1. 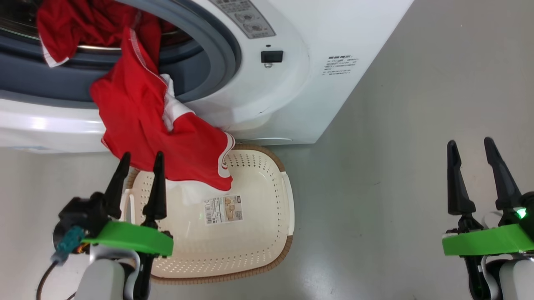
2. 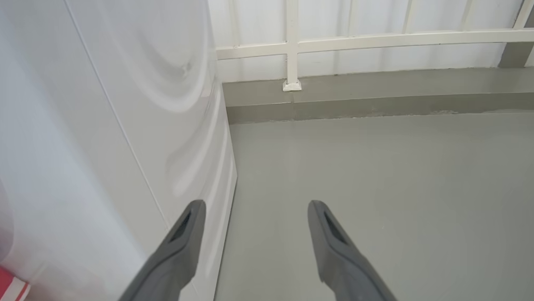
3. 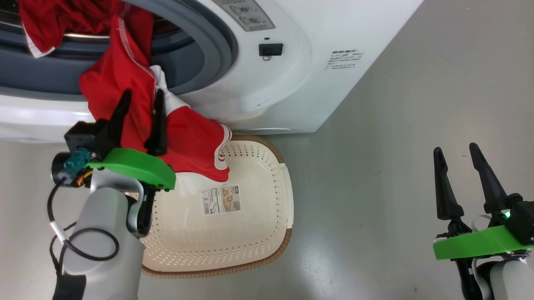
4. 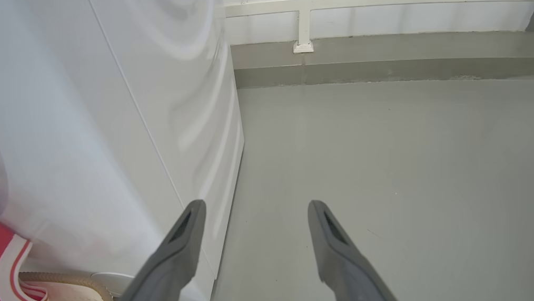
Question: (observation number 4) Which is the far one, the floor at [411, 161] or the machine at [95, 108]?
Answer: the floor

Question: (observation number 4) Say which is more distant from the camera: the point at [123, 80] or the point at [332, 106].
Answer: the point at [332, 106]

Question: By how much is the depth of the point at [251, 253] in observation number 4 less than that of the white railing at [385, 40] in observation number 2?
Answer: 0.462m

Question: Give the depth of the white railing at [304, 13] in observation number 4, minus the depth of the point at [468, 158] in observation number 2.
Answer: 0.141m

